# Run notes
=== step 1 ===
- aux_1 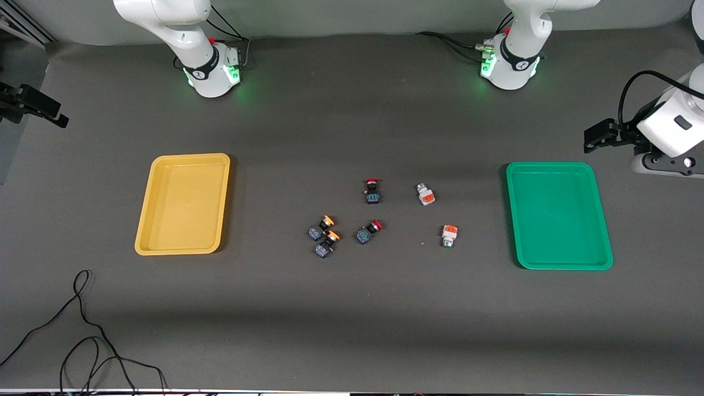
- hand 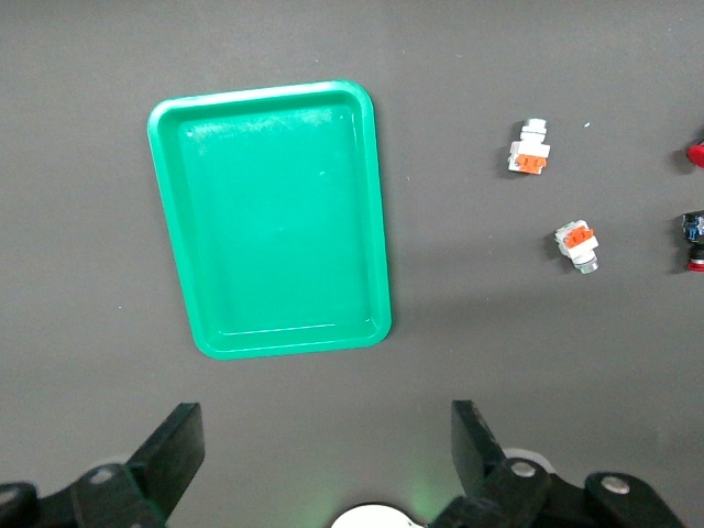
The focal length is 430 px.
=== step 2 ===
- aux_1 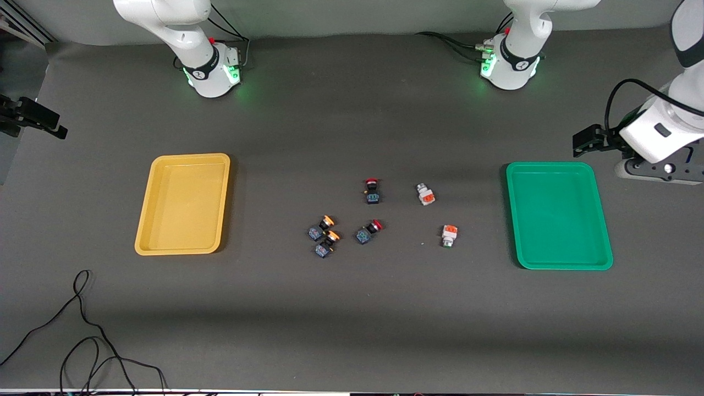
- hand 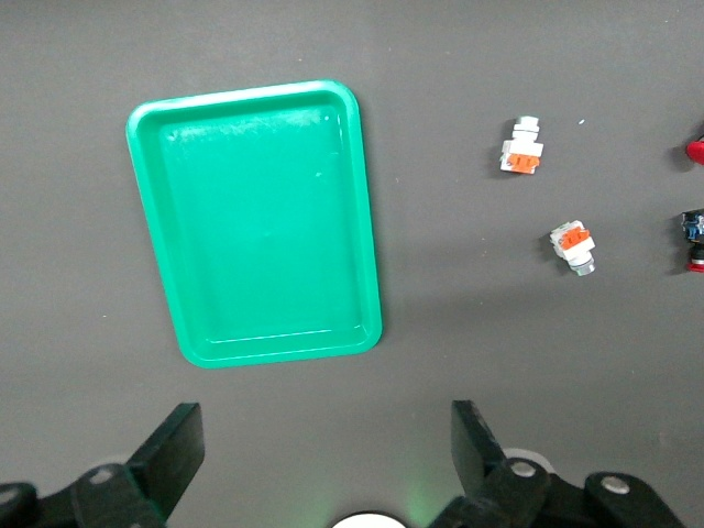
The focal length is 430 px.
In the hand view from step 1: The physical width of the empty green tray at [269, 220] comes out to 0.26m.
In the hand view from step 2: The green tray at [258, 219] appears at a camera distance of 0.53m.
